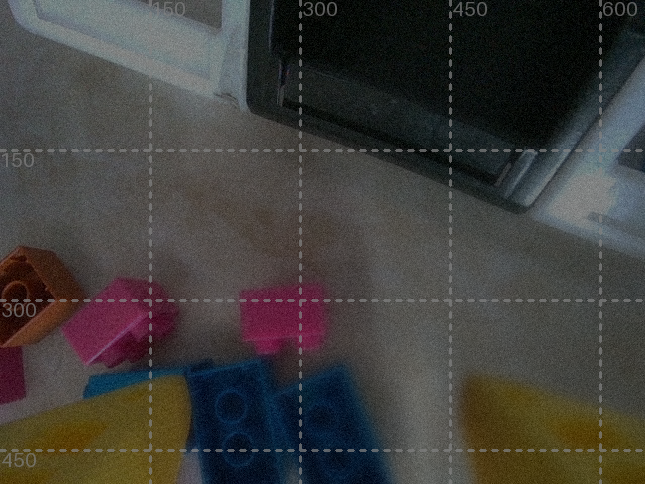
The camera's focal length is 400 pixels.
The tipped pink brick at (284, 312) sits 5.9cm from the gripper's fingertips.
